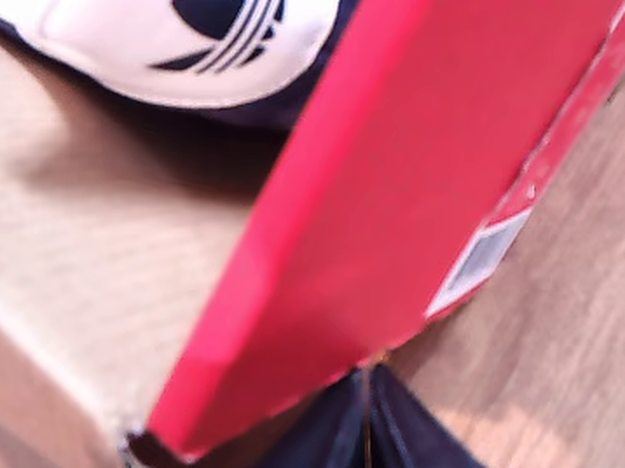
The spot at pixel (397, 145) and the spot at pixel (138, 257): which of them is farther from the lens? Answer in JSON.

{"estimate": "spot at pixel (138, 257)"}

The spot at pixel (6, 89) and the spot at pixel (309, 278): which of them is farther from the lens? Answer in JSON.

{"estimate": "spot at pixel (6, 89)"}

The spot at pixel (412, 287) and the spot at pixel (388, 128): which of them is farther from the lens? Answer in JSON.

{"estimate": "spot at pixel (412, 287)"}

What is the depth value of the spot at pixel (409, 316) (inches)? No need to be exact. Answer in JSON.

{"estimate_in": 5}

